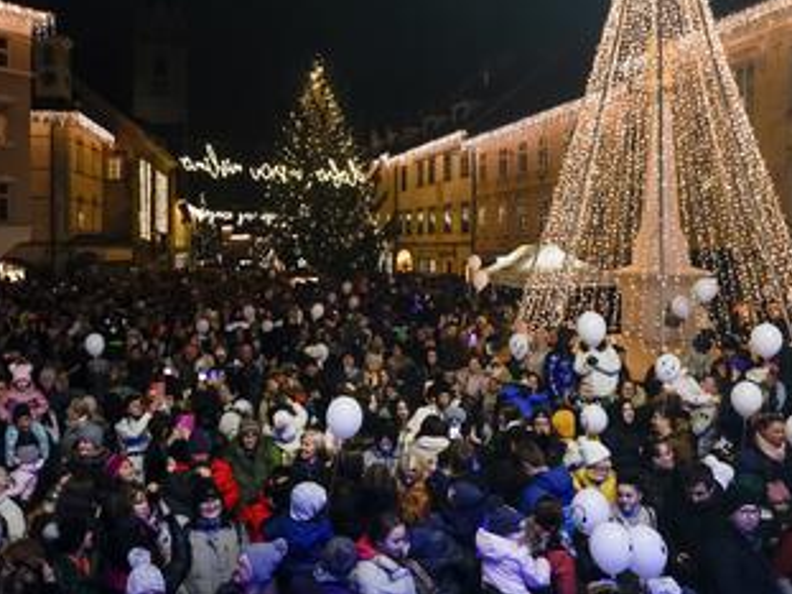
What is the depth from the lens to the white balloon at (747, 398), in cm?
968.8
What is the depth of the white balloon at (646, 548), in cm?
562.1
